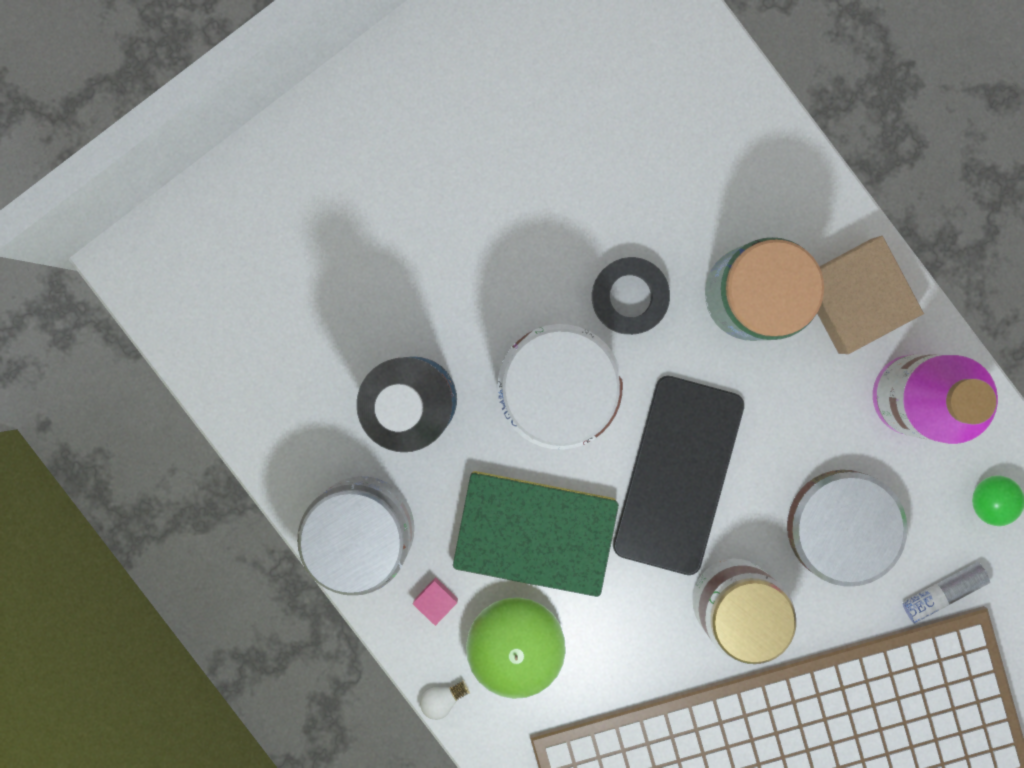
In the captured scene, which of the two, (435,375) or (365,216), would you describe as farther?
(365,216)

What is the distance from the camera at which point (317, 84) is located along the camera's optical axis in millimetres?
1268

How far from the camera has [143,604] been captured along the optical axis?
1962 mm

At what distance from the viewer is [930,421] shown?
1147 mm

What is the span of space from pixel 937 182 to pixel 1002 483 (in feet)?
2.680

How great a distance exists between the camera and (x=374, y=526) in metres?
1.171

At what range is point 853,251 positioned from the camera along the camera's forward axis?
1.233 m

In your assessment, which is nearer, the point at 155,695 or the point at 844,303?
the point at 844,303

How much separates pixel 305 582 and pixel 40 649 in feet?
1.522

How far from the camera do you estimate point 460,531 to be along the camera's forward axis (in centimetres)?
124.9

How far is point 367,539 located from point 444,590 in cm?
10.7

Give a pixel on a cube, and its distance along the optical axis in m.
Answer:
(435, 601), 1.252 m

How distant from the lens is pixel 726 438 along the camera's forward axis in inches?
49.86

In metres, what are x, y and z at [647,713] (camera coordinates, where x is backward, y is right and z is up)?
(-1.265, 0.102, -0.248)

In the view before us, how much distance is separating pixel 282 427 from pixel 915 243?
3.237 ft

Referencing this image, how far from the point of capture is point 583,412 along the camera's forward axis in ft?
3.742

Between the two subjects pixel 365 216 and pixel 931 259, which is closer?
pixel 365 216

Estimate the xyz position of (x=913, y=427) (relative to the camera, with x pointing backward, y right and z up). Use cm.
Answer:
(-117.7, 28.1, -3.0)
